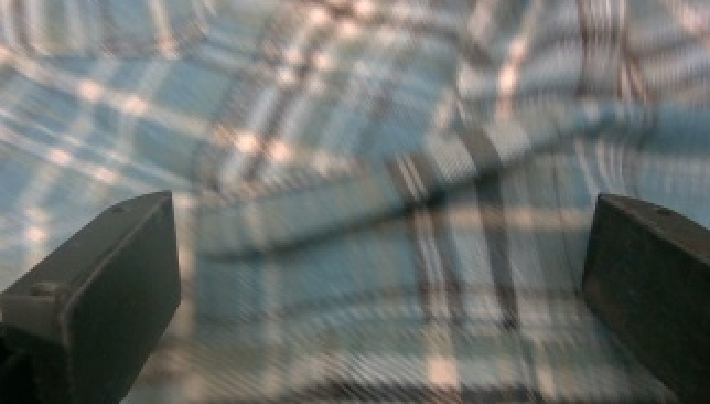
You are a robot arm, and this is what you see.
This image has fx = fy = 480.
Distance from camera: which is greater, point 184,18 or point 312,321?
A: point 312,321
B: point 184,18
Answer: B: point 184,18
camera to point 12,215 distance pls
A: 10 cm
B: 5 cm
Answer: A: 10 cm
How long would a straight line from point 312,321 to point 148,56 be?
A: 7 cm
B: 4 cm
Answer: A: 7 cm
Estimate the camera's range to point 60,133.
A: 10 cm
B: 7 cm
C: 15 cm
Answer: A: 10 cm
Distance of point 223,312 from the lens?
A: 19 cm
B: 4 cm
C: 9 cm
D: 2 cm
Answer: C: 9 cm
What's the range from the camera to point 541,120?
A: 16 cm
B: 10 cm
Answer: B: 10 cm
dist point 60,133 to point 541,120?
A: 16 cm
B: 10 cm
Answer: B: 10 cm
